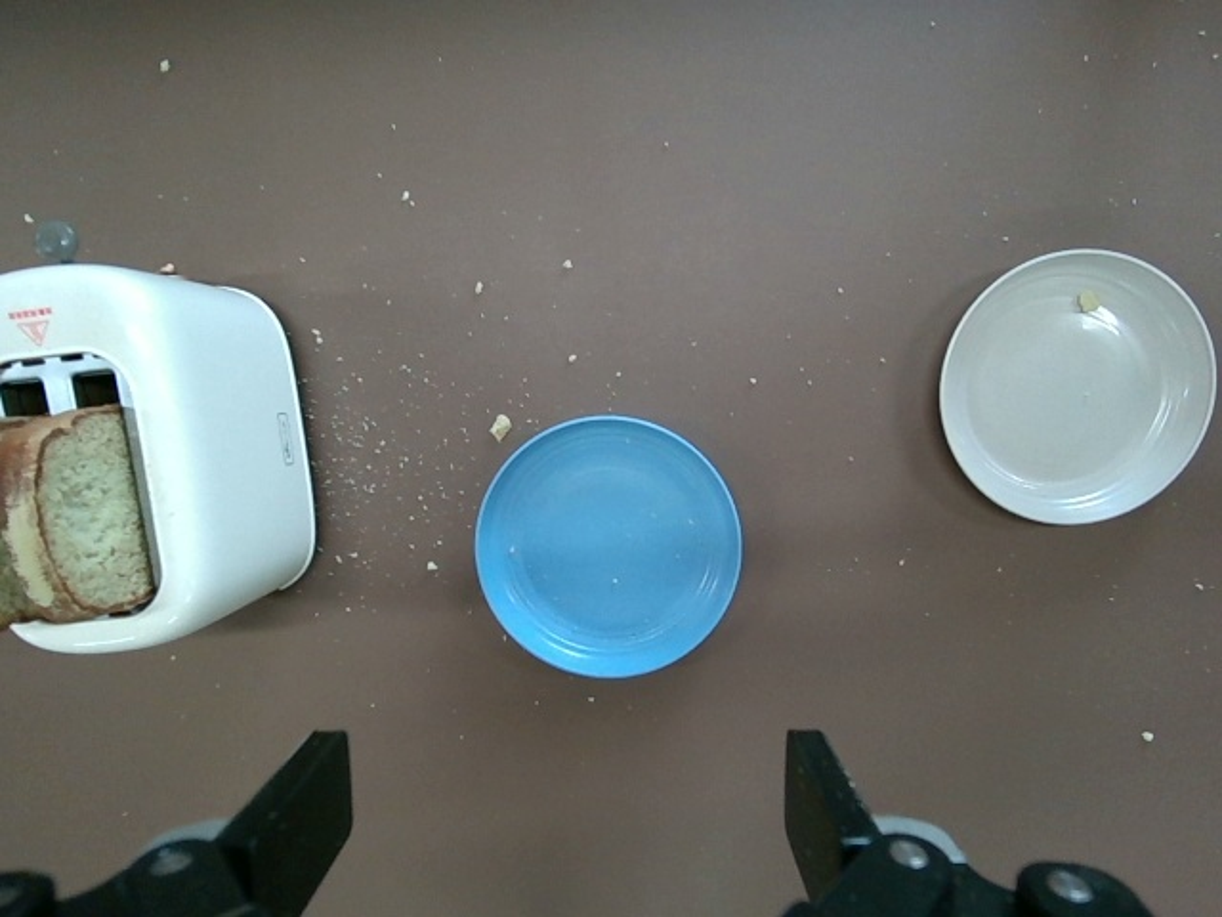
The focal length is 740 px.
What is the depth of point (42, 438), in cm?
35.0
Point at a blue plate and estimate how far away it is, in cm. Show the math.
Location: (608, 533)
Edge pixels: (476, 547), (741, 547)
Span in pixels = 741 - 476 = 265 px
Real span ~ 19.7 cm
Depth = focal length * real span / span in pixels = 740 * 19.7 / 265 = 55.0 cm
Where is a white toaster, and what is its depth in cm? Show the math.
Location: (193, 358)
Edge pixels: (147, 273), (166, 640)
Span in pixels = sqrt((166 - 147)**2 + (640 - 273)**2) = 367 px
Real span ~ 21.1 cm
Depth = focal length * real span / span in pixels = 740 * 21.1 / 367 = 42.5 cm
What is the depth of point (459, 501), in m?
0.57
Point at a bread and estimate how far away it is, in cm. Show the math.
Location: (73, 549)
Edge pixels: (46, 417), (79, 619)
Span in pixels = sqrt((79 - 46)**2 + (619 - 417)**2) = 205 px
Real span ~ 10.5 cm
Depth = focal length * real span / span in pixels = 740 * 10.5 / 205 = 37.9 cm
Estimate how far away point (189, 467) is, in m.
0.42
